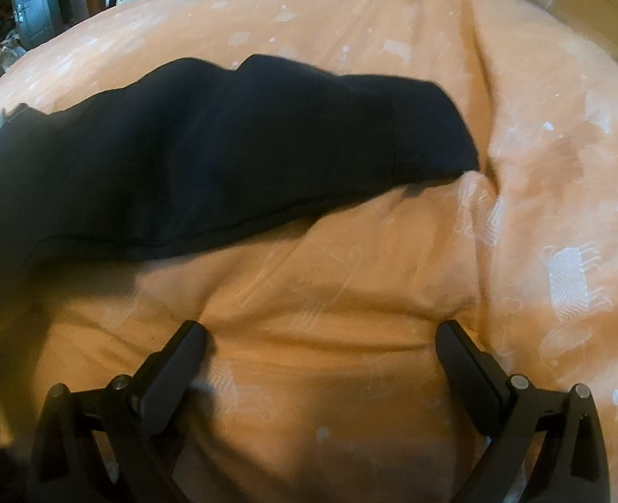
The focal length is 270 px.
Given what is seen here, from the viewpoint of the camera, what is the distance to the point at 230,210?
0.388 feet

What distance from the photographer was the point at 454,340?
9.1 centimetres

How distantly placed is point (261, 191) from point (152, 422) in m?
0.10

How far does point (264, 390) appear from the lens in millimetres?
97

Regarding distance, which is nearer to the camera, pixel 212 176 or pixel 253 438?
pixel 253 438

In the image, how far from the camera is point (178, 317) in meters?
0.12

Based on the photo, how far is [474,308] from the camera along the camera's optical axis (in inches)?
4.30

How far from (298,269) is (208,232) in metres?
0.05

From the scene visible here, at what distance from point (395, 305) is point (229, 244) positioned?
0.08 m

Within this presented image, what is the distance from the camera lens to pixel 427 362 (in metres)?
0.10

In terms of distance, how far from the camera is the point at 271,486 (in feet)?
0.23

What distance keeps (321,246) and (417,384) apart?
7.4 cm

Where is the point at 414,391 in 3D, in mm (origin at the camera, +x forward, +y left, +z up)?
(98, -44, -59)

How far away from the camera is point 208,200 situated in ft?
0.39

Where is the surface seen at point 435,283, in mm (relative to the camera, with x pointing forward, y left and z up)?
(107, -54, -13)
